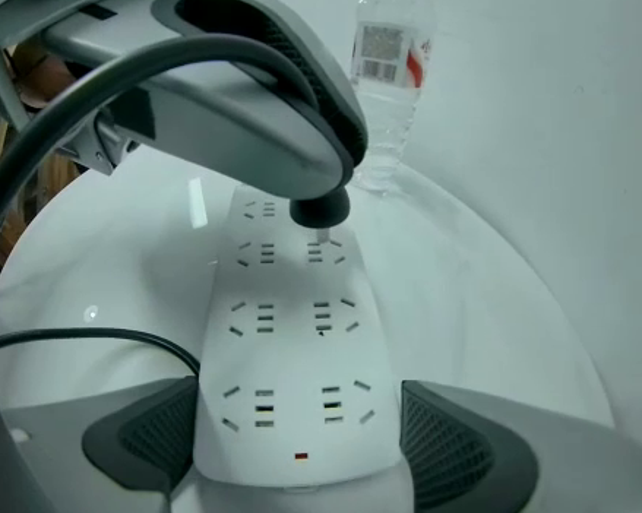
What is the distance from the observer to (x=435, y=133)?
0.885 ft

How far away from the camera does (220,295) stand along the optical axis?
0.11 m

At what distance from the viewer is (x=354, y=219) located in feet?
0.69

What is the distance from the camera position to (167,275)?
0.15 metres

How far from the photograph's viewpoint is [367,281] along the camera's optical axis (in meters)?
0.13

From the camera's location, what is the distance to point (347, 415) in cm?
8.1

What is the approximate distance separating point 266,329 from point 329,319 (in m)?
0.03

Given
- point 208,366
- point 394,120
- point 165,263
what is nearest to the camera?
point 208,366

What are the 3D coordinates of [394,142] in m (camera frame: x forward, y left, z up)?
(0.203, -0.072, 0.112)

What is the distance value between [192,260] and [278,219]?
7.8 cm

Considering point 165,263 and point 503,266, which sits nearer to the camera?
point 165,263

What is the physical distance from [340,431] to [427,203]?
24.3 cm

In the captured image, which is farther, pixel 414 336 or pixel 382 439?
pixel 414 336

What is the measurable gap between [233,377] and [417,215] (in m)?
0.22

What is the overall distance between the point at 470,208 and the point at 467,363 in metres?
0.21

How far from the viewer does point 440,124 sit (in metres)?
0.26

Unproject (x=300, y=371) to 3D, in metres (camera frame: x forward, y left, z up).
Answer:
(0.092, 0.009, -0.052)

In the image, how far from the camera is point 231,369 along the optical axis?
3.49 inches

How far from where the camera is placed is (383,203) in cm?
23.4

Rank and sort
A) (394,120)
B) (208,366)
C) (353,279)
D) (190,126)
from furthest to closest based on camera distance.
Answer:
(394,120) → (353,279) → (208,366) → (190,126)

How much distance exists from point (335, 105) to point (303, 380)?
0.12 meters

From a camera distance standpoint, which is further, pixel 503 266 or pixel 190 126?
pixel 503 266

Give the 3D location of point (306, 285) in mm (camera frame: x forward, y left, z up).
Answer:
(121, 8, -16)
